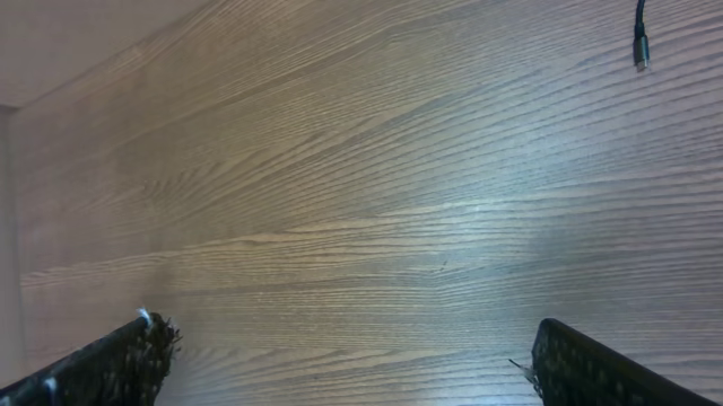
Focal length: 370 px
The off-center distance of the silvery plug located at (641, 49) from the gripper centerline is 257 millimetres right.
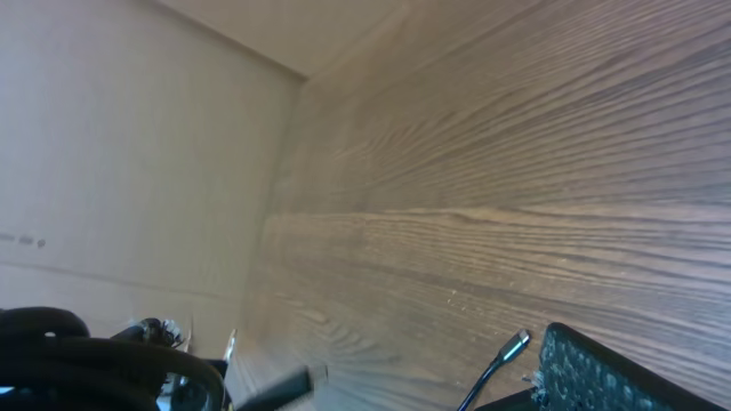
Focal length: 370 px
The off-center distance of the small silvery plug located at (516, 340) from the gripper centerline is 120 millimetres right.
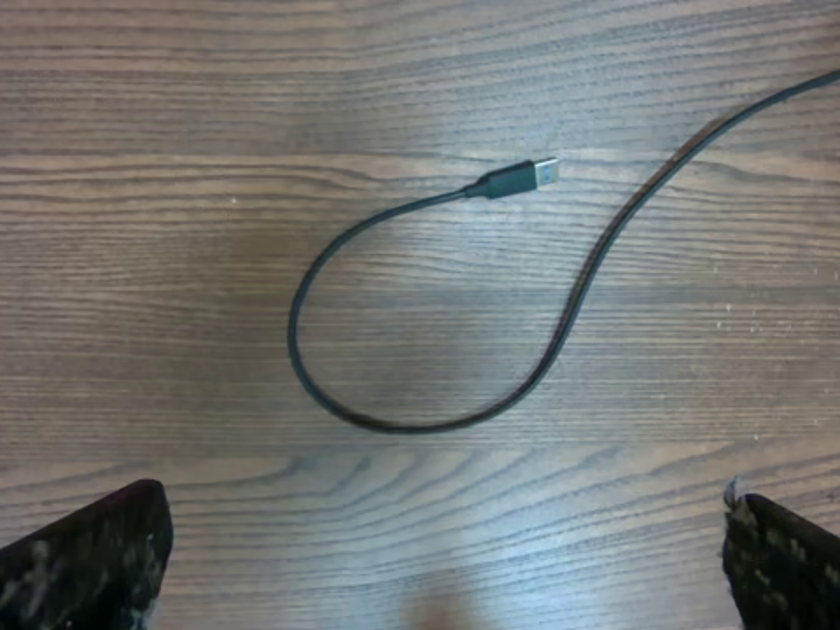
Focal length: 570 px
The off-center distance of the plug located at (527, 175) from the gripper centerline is 37 millimetres right.
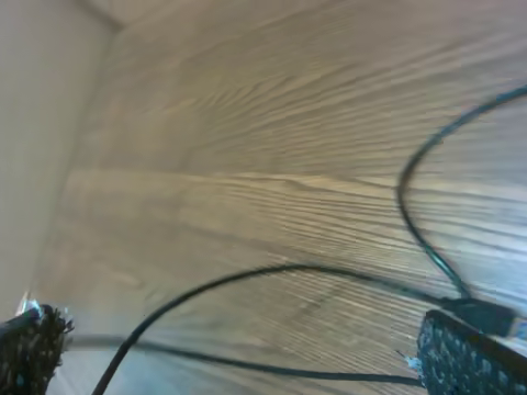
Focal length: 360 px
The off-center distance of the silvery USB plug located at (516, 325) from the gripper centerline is 161 millimetres right.
